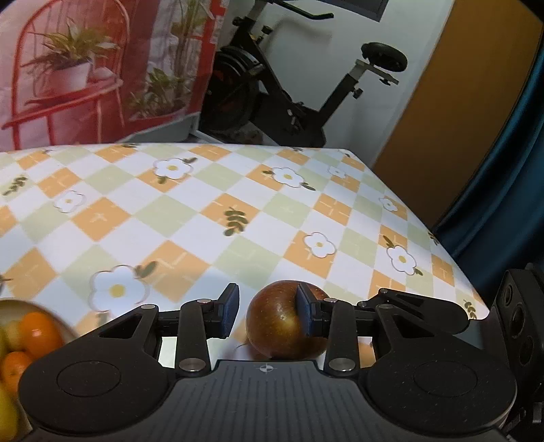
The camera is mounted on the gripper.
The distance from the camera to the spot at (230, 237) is 11.0 in.
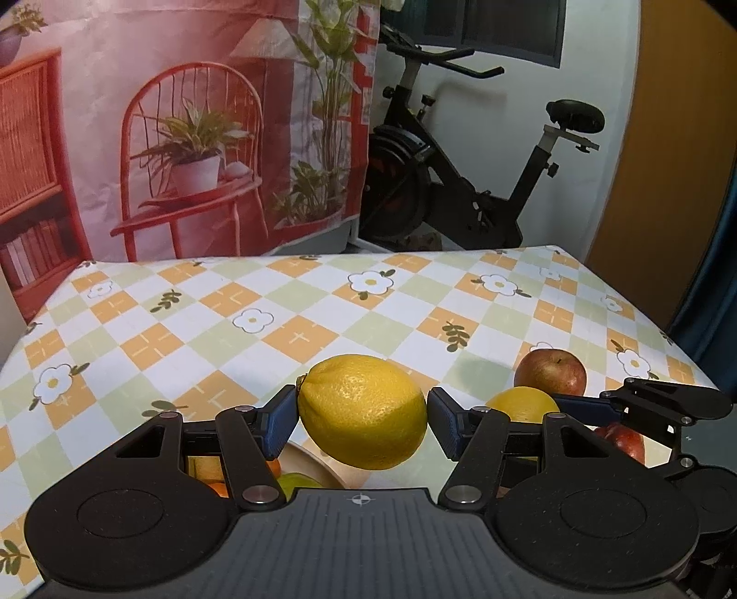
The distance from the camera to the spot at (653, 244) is 24.5 in.
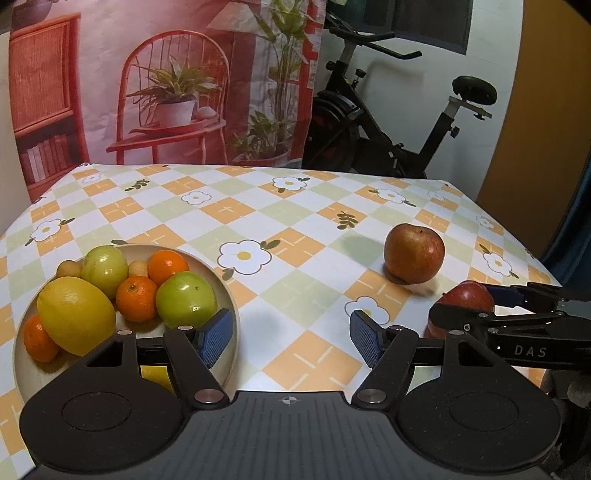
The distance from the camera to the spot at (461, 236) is 15.0 in.
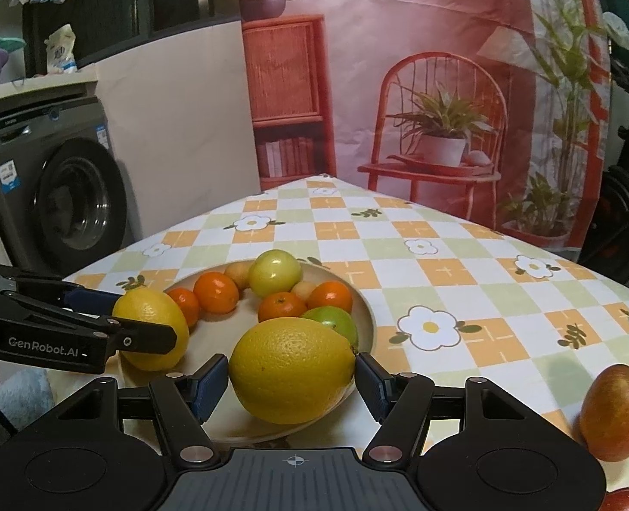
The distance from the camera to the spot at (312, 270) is 11.7 in.
